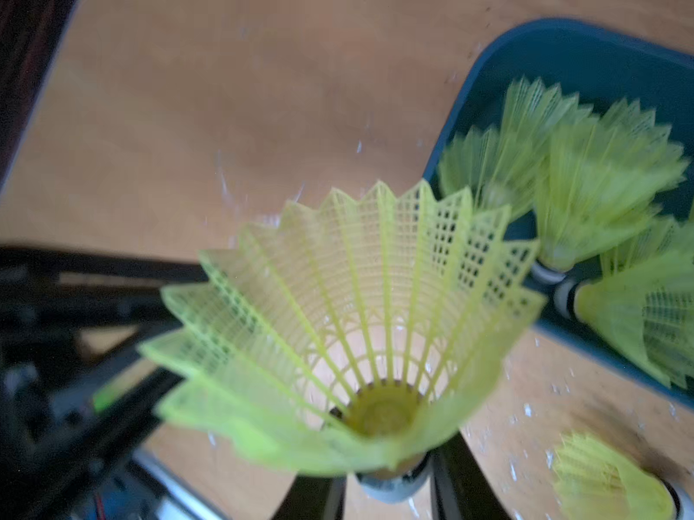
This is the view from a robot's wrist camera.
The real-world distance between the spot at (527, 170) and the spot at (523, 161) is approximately 6 mm.
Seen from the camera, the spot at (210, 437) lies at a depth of 297 mm.
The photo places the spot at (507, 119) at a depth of 185 mm.
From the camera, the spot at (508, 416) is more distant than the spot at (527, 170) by 52 mm.
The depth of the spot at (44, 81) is 366 mm.
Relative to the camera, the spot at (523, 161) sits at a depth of 170 mm.
